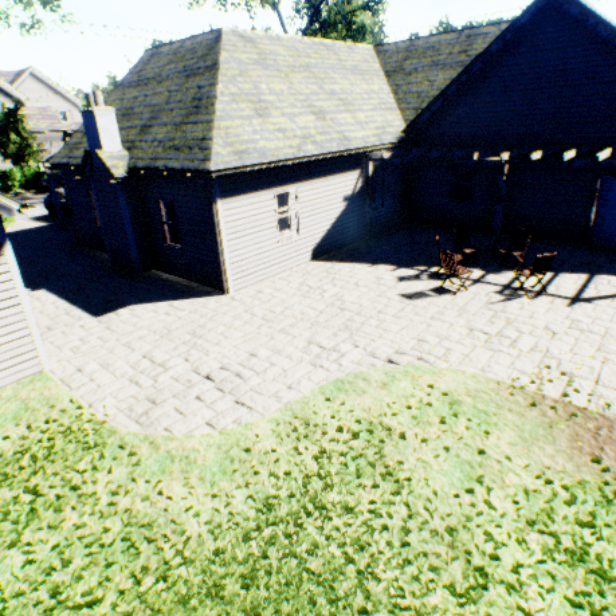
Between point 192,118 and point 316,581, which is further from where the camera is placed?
point 192,118

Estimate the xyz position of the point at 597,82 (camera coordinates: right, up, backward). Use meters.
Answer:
(8.88, 6.94, -12.89)

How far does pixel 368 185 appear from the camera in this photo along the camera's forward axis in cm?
1584

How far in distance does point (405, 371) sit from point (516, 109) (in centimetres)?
1162

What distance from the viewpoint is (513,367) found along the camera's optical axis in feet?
26.4

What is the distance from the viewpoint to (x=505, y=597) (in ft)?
14.2

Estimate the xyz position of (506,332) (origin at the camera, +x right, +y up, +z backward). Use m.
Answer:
(4.26, -0.49, -9.27)

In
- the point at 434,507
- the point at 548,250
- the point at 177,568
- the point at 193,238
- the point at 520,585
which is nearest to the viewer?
the point at 520,585

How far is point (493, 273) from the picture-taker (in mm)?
12508

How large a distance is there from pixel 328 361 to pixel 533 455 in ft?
12.6

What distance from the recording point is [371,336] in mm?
9468

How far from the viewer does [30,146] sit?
33.9m

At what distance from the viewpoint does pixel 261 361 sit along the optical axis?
8759mm

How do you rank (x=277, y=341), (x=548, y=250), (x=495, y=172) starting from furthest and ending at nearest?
(x=495, y=172) → (x=548, y=250) → (x=277, y=341)

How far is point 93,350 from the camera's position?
9.61 meters

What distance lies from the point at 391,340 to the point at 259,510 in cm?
482

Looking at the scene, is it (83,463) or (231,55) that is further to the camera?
(231,55)

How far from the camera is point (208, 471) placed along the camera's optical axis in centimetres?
614

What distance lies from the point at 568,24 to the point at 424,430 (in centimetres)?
1374

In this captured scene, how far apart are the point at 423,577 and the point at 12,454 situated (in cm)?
615

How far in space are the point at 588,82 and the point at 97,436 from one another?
16265mm

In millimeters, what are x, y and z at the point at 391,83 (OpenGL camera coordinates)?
(3906, 10583, -19740)

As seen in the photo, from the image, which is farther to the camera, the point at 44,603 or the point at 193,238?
the point at 193,238
